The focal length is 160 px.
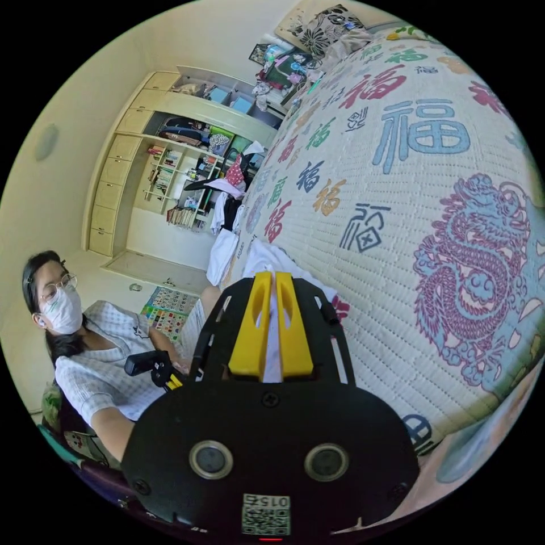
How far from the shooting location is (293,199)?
0.28 meters

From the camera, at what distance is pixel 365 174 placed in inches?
5.52

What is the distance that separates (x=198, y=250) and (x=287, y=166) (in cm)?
253.3

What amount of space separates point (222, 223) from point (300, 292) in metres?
0.69

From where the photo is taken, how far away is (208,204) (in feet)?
6.63

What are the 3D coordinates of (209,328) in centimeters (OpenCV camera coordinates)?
(-3.3, 2.6, 7.5)

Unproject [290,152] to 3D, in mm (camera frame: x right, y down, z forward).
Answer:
(51, -368, 385)

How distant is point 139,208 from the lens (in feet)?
6.22

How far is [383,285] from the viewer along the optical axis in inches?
4.21

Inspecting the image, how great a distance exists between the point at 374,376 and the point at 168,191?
284.4 centimetres

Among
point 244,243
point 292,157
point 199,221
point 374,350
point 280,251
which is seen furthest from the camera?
point 199,221

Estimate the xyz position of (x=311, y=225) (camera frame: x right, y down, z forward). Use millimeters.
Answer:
(54, -72, 210)

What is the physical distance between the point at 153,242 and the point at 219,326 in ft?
9.79

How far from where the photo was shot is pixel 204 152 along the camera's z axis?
154.6 centimetres

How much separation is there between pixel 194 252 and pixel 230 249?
228.3 centimetres

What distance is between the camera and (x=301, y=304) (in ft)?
0.29

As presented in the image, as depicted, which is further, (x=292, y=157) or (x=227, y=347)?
(x=292, y=157)

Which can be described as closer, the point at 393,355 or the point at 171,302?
the point at 393,355

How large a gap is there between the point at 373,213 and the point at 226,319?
153 millimetres

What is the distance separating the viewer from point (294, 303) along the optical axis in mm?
89

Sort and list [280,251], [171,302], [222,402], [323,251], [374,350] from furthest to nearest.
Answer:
[171,302]
[280,251]
[323,251]
[374,350]
[222,402]

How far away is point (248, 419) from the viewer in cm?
3.8

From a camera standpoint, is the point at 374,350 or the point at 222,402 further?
the point at 374,350
